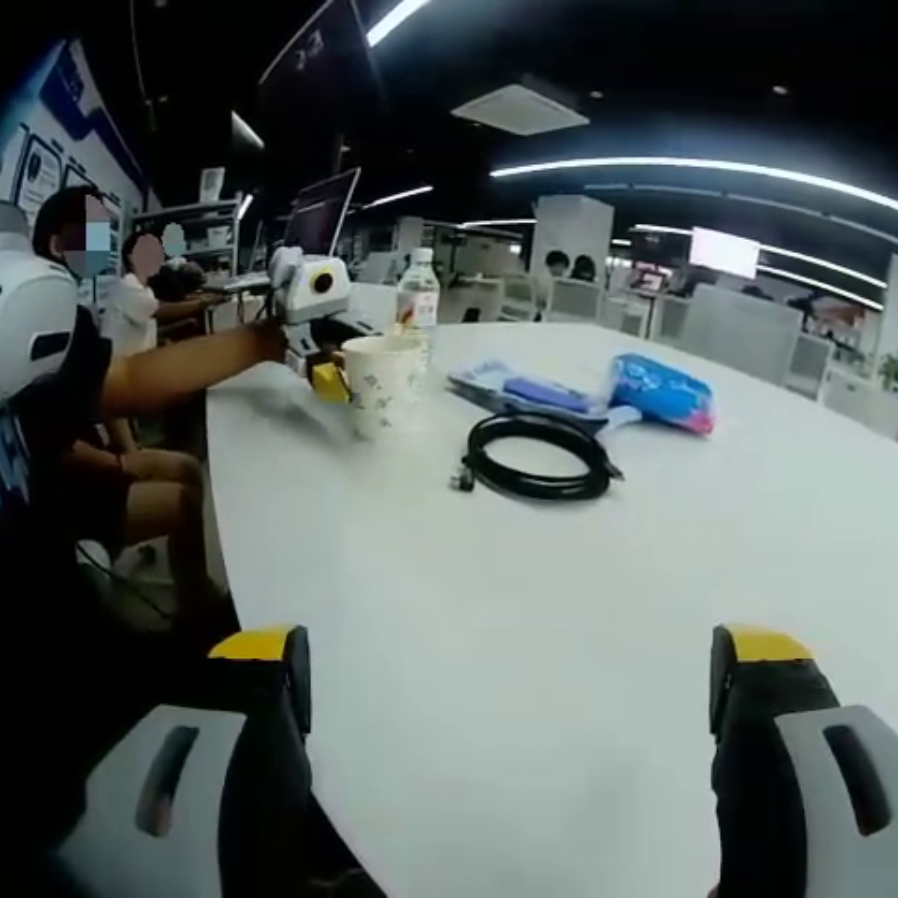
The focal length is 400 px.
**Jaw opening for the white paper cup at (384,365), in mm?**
63mm

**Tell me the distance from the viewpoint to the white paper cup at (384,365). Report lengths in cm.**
31.5cm

